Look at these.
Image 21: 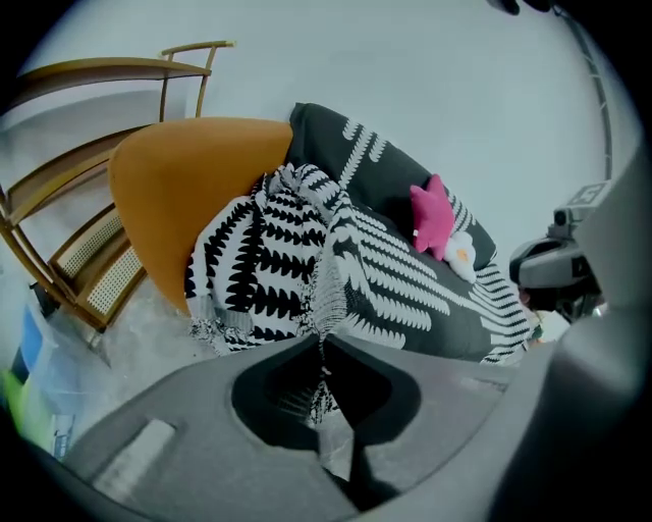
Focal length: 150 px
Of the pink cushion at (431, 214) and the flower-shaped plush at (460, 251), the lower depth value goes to the pink cushion.
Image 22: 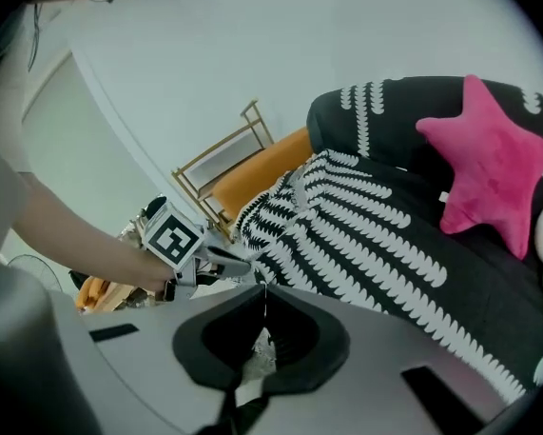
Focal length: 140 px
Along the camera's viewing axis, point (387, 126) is 34.6 cm out.
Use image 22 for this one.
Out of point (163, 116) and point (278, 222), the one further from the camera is point (163, 116).
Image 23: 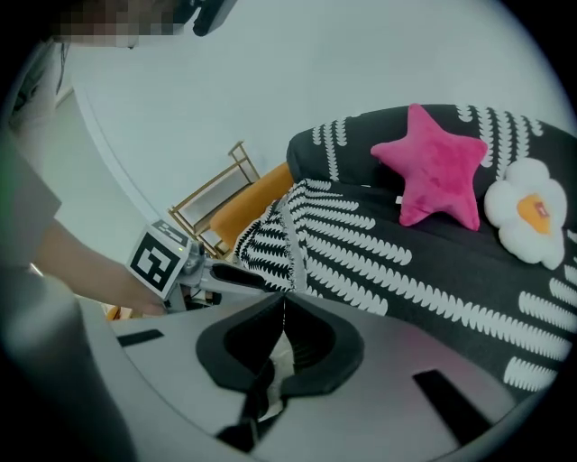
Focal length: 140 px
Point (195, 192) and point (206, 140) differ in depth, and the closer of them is point (195, 192).
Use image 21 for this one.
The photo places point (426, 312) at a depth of 33.2 cm.
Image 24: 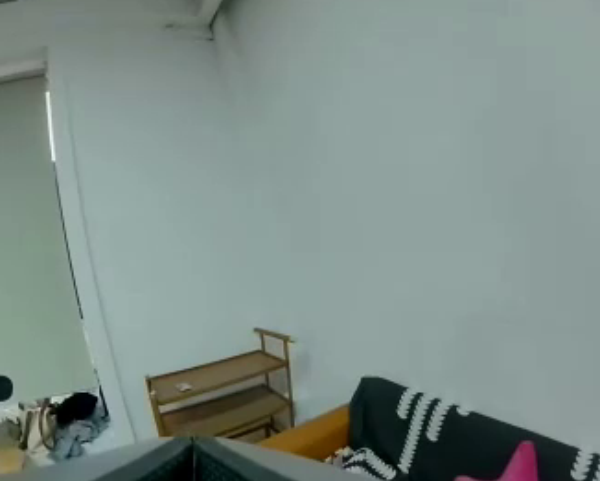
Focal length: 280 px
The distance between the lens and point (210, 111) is 157.7 cm.
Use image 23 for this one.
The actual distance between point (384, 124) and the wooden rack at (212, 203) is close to 127.7 cm.
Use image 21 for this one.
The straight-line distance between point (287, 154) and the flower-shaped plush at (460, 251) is 96.1 cm.
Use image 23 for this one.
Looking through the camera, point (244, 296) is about 17.2 cm away.
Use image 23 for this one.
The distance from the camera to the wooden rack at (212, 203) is 111.4 cm.
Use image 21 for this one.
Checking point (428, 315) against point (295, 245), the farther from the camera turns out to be point (428, 315).
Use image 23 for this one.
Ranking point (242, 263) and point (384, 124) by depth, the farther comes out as point (242, 263).
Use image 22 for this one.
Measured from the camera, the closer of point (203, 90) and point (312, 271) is point (312, 271).
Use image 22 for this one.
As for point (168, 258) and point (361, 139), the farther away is point (361, 139).
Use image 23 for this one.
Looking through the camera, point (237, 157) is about 108.5 cm away.
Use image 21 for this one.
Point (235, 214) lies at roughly 26.8 cm from the camera.
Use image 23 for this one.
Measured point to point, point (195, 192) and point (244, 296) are 86.2 cm apart.
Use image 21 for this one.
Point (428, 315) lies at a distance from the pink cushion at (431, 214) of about 40.3 cm.
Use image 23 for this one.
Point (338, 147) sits 52.5 cm from the camera.
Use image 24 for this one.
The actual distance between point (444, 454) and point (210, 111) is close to 191.3 cm.
